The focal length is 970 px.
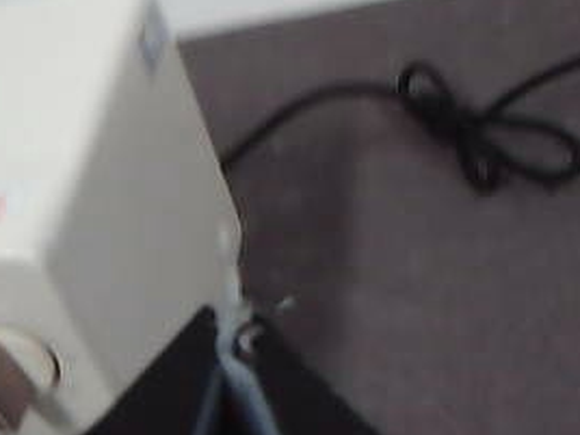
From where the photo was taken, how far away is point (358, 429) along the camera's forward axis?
0.320 feet

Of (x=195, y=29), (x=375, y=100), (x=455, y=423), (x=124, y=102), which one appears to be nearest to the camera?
(x=124, y=102)

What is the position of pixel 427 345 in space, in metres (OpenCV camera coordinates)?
(0.071, 0.066, 0.522)

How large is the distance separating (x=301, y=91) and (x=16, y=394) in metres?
0.43

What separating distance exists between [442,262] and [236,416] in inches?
18.18

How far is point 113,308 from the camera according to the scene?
1.208 ft

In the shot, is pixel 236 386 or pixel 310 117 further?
pixel 310 117

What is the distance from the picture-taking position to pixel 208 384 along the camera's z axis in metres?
0.11

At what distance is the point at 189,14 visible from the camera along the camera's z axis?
0.85 meters

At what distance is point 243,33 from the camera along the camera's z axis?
834 millimetres

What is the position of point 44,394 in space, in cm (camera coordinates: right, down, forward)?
(-9.1, 6.5, 36.2)

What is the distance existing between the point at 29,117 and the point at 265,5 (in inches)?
19.25

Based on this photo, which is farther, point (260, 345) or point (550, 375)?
point (550, 375)

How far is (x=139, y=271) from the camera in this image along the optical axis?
1.304 ft

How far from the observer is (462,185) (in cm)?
61.4

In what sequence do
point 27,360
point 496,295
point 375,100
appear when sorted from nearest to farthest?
point 27,360, point 496,295, point 375,100

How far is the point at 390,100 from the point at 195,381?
2.002 ft

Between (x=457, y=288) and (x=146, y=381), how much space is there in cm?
45.6

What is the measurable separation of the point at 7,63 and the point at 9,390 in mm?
154

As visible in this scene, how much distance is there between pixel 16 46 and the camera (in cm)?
43.5

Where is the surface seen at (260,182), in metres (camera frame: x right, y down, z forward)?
(-0.020, -0.024, 0.662)

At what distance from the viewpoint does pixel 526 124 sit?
0.59 meters

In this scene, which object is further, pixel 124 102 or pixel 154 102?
pixel 154 102
